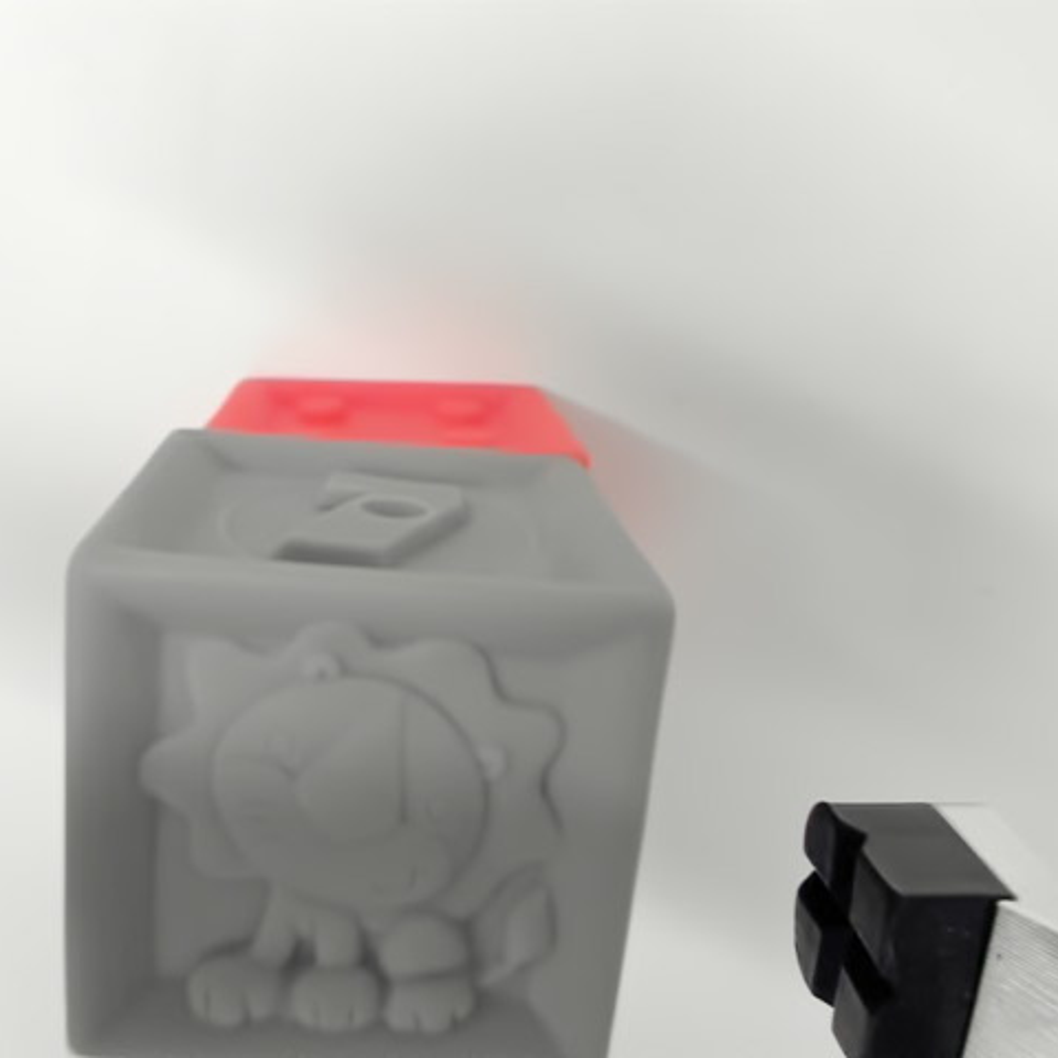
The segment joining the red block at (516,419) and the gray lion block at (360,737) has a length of 0.09 m.
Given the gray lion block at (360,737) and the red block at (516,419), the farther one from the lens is the red block.
